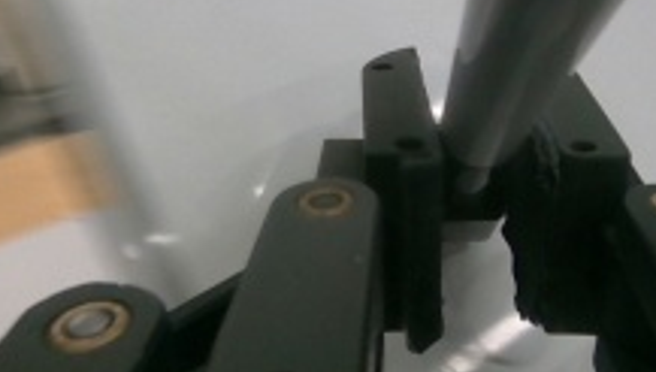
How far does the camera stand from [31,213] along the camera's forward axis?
13.72 inches

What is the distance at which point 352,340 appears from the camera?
0.06 meters

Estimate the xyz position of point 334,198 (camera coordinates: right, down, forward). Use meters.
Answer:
(0.001, 0.002, 0.084)

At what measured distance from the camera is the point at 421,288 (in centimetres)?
9.3

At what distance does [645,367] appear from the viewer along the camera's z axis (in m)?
0.07

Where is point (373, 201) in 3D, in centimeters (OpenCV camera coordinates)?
(0.6, 0.2, 8.1)

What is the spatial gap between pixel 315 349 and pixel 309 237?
1.8 cm

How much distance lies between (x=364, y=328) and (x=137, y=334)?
0.02 metres

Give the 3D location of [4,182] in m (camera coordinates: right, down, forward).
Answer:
(-0.165, -0.002, 0.366)

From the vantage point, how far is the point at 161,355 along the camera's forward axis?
2.60 inches

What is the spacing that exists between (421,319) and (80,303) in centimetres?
4.6

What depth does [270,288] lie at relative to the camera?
68 millimetres

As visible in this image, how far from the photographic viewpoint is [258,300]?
0.07 meters

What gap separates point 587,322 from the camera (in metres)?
0.09

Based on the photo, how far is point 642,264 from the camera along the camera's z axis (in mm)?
71
